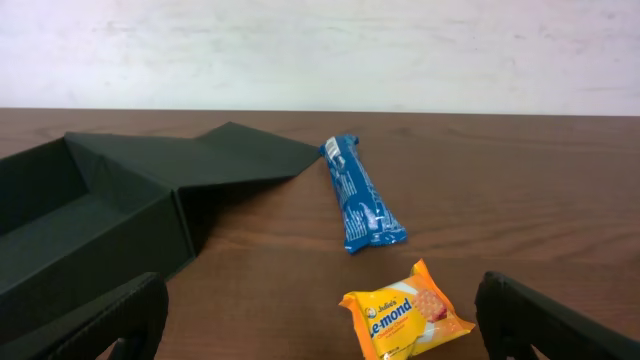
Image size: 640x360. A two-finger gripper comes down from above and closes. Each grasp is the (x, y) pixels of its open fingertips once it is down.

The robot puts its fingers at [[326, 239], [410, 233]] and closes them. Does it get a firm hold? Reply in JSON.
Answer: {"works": false, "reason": "off_balance"}

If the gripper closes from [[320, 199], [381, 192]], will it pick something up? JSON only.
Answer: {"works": true}

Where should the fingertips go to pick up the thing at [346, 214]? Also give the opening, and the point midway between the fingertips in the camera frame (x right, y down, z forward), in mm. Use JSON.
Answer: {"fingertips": [[316, 197], [383, 189]], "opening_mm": 78, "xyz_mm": [38, 17, 368]}

